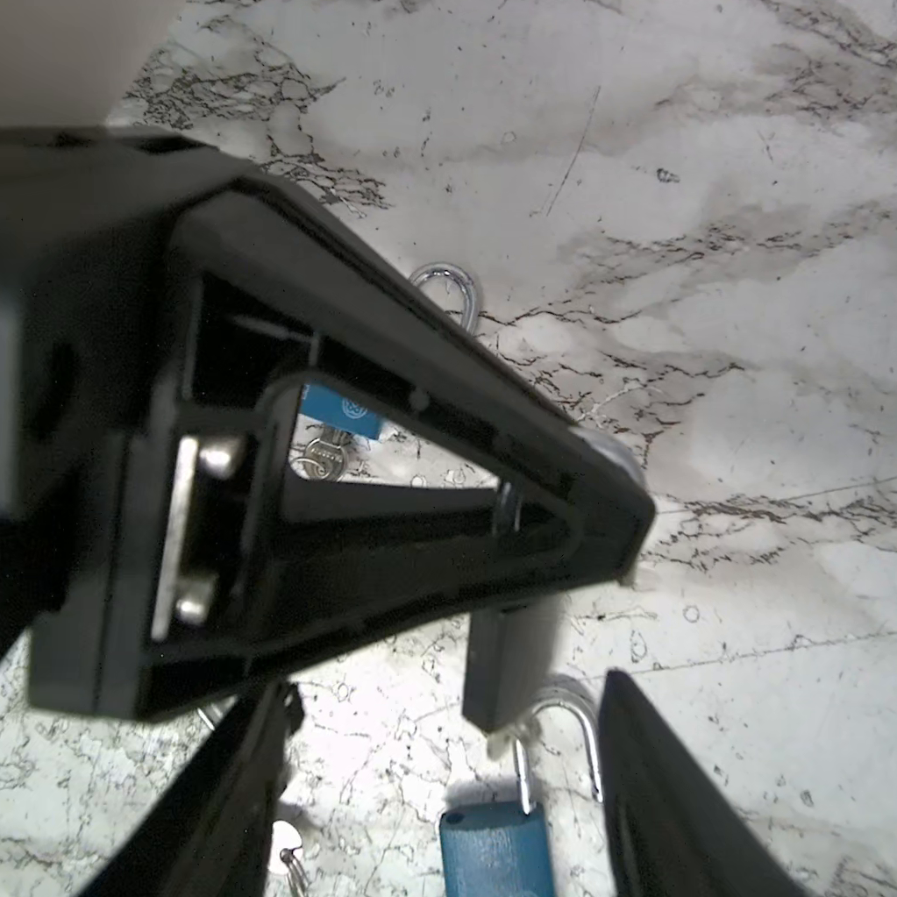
1. how much do we translate the arm in the plane at right angles to the fingers to target the lock at column 499, row 872
Measure in cm.
right: 1.9 centimetres and down: 14.3 centimetres
2. Range to the lock at column 499, row 872? Measure in cm.
19.8 centimetres
